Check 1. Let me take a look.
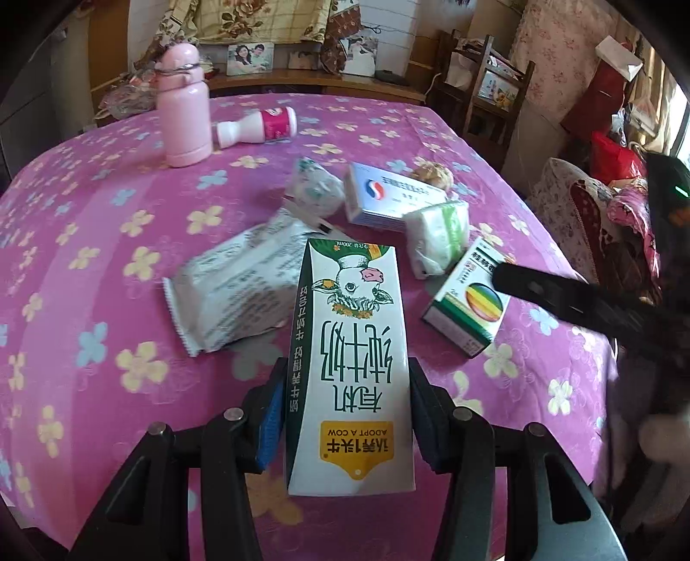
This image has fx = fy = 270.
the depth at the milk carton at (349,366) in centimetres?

10.0

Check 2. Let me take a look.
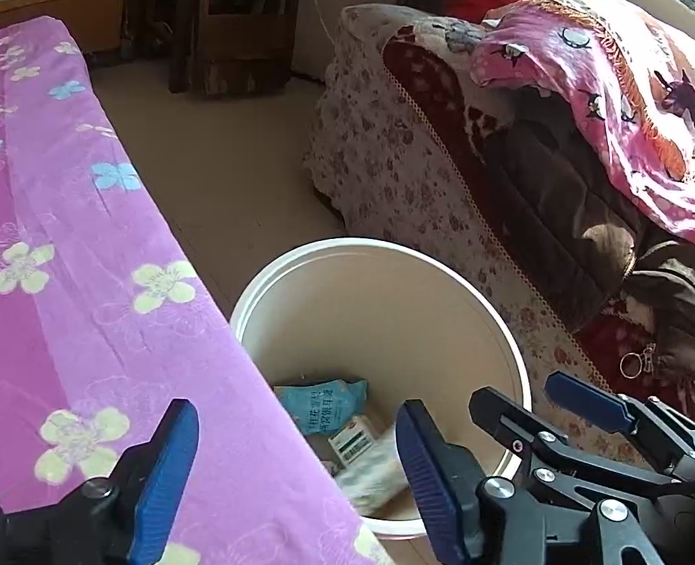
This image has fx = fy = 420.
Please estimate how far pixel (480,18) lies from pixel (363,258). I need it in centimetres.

68.0

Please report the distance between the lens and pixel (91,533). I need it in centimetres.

5.3

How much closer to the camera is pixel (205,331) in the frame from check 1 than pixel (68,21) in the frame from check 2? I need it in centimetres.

72.8

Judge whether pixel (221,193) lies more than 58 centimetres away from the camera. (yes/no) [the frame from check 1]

No

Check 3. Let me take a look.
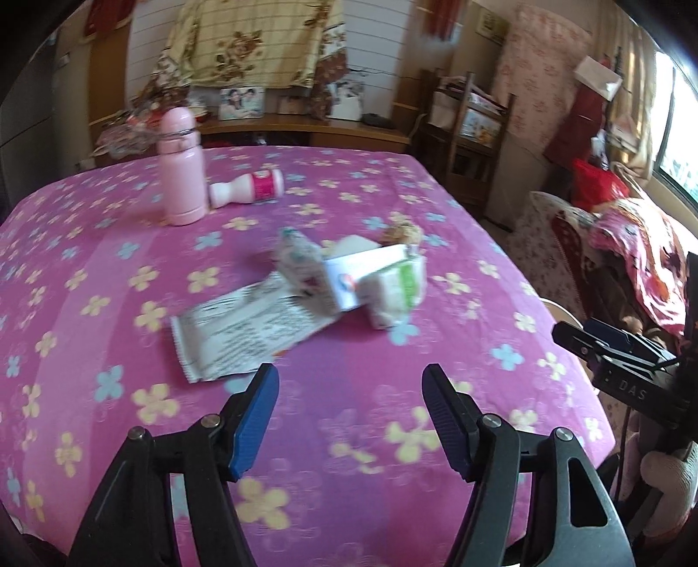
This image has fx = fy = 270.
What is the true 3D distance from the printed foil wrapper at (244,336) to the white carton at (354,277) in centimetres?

10.6

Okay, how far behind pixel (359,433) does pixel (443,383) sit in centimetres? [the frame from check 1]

7.5

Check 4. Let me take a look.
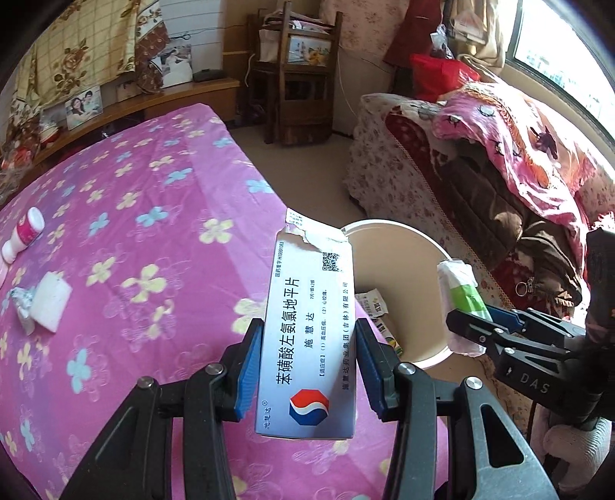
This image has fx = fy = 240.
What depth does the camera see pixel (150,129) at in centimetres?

41.9

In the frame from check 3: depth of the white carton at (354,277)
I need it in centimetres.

23.4

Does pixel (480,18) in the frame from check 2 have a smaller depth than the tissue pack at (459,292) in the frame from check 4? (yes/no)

No

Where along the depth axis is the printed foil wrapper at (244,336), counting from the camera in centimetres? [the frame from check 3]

19.5

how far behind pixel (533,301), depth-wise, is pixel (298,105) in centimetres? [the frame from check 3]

93.0

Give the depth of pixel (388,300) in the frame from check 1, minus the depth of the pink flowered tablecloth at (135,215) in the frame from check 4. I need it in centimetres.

-12.1

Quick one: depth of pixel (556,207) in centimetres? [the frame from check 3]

70.1

